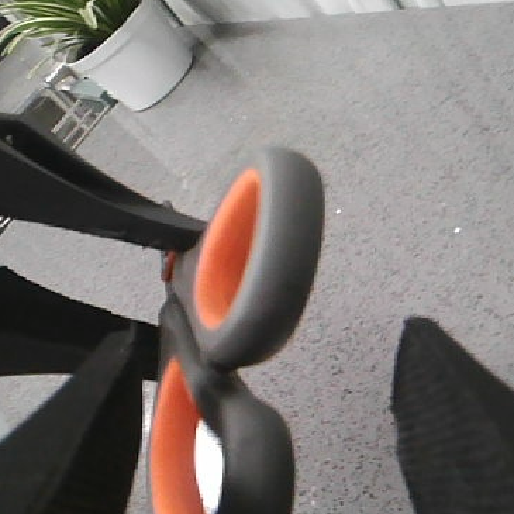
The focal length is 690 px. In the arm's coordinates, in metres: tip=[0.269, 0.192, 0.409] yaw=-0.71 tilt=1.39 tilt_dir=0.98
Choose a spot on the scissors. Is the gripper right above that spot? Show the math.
Scissors: pixel (218, 333)
Going straight down, the gripper lands at: (274, 375)
Gap right in the picture ≈ -0.001 m
Gap up in the picture ≈ 0.002 m
Picture right, in the arm's axes = (cos(yaw), sin(yaw)) = (cos(-0.71), sin(-0.71)) = (0.758, -0.652)
Picture up, in the arm's axes = (-sin(yaw), cos(yaw)) = (0.652, 0.758)
Move = gap right × picture right + gap up × picture up = -0.001 × (0.758, -0.652) + 0.002 × (0.652, 0.758) = (0.001, 0.002) m
Target = tip + move = (0.269, 0.192) + (0.001, 0.002) = (0.270, 0.194) m
Length of the move = √(0.001² + 0.002²) = 0.002 m
Lined up (within 0.02 m)? 0.002 < 0.02, so yes
